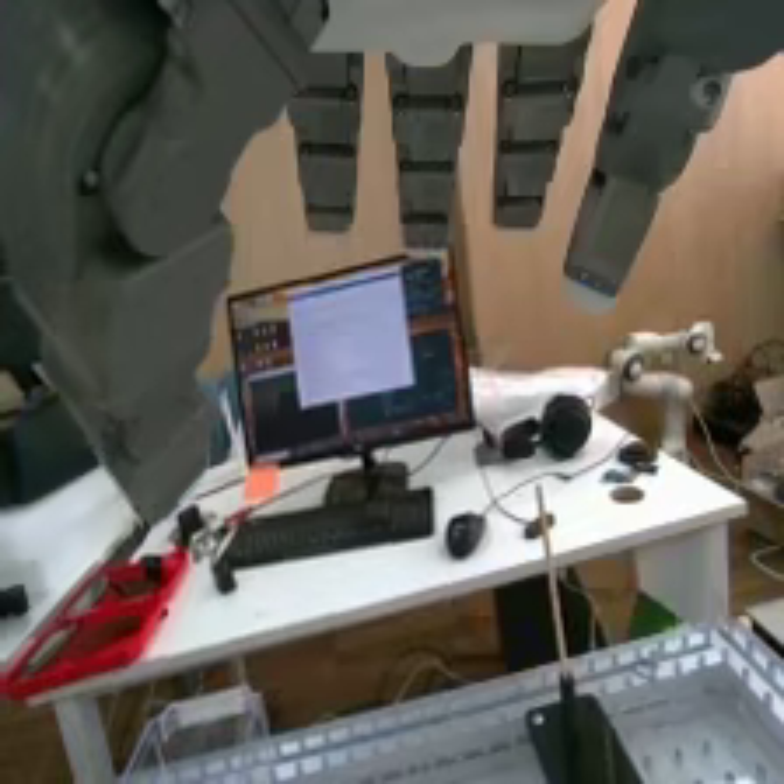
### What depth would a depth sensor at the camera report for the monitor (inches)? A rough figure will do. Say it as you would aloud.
Forty-three inches

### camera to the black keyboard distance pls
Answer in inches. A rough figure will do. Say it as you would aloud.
Thirty-seven inches

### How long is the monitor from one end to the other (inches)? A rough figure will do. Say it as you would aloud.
Twenty inches

